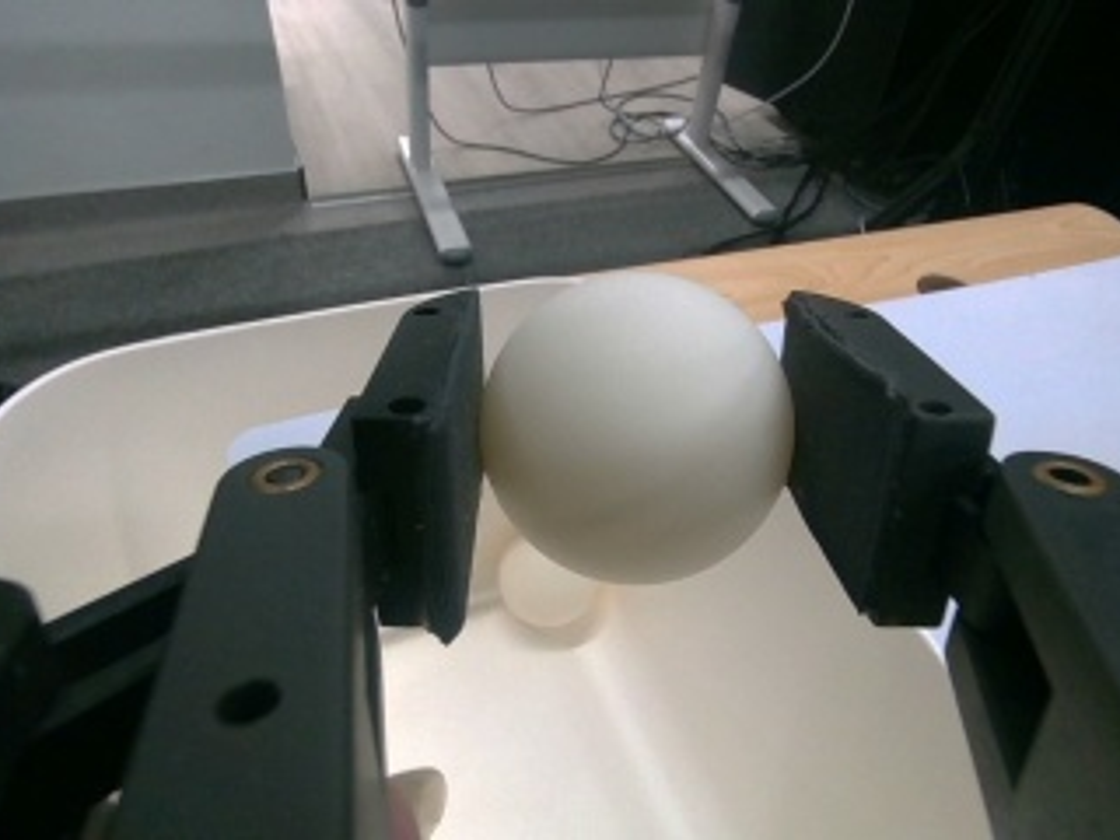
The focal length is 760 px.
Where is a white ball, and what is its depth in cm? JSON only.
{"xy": [638, 393], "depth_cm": 10.2}
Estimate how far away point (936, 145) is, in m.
1.705
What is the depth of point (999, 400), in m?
0.454
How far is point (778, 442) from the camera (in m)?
0.107
